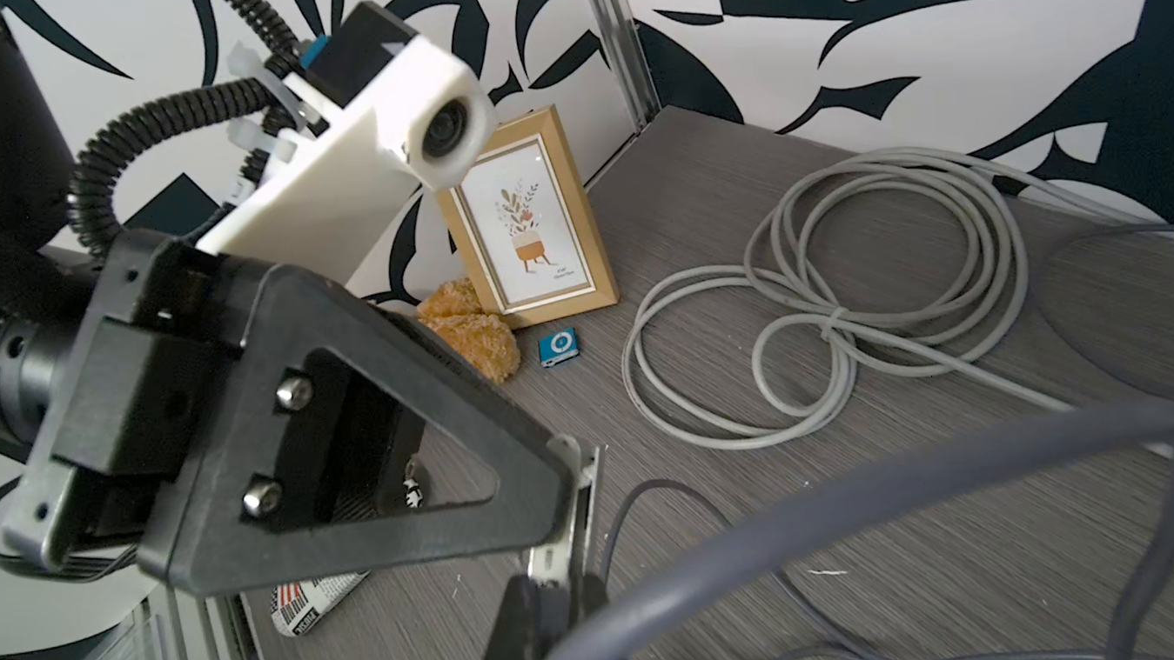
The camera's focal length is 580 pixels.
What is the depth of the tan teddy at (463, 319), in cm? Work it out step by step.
Physical span ≈ 11.8 cm
Edges: (435, 291), (515, 371)
Apparent span = √((515 - 435)² + (371 - 291)²) = 113 px
Distance = focal length · physical span / apparent span = 580 · 11.8 / 113 = 60.6 cm
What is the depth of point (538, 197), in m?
0.567
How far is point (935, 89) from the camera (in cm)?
50.2
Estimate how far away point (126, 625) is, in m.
0.596
